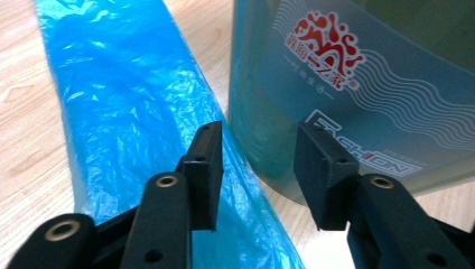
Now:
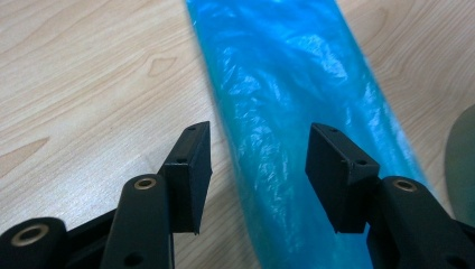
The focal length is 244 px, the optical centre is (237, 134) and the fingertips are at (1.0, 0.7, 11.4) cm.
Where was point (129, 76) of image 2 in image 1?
out of view
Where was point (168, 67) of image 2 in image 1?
[25, 93]
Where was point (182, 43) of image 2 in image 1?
[39, 73]
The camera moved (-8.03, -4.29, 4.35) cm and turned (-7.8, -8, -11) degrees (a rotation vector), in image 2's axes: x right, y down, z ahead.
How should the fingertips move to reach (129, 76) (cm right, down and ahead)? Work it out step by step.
Match in image 1: out of view, so can't triangulate
Depth by eye ≈ 14.7 cm
Right of the camera = (x - centre x) · depth / focal length = (129 - 237) · 14.7 / 244 = -6.5 cm
Down from the camera = (y - centre y) · depth / focal length = (76 - 134) · 14.7 / 244 = -3.5 cm
From the fingertips = (right, down, depth) - fingertips = (-6.5, -3.5, 14.7) - (1.0, 0.7, 11.4) = (-7.5, -4.2, 3.3) cm
Between the fingers? no
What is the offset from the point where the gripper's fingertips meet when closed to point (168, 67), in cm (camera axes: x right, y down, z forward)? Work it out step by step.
Match in image 1: (25, 93)
Lens distortion: small
With the camera's turn undone = (25, 93) rotated by (7.8, 8, 11) degrees = (85, 29)
Disparity in x = 85 - 168 = -83 px
Pixels from centre = 85 - 237 = -152 px
Depth = (focal length · move right - pixels from centre · move ahead) / disparity = (244 · (-8.03) - (-152) · 4.35) / (-83) = (-1959.32 - (-661.2)) / (-83) = -1298.12 / (-83) = 15.6 cm
Right of the camera = (x - centre x) · depth / focal length = (168 - 237) · 15.6 / 244 = -4.4 cm
Down from the camera = (y - centre y) · depth / focal length = (67 - 134) · 15.6 / 244 = -4.3 cm
From the fingertips = (right, down, depth) - fingertips = (-4.4, -4.3, 15.6) - (1.0, 0.7, 11.4) = (-5.4, -5.0, 4.2) cm
Between the fingers? no
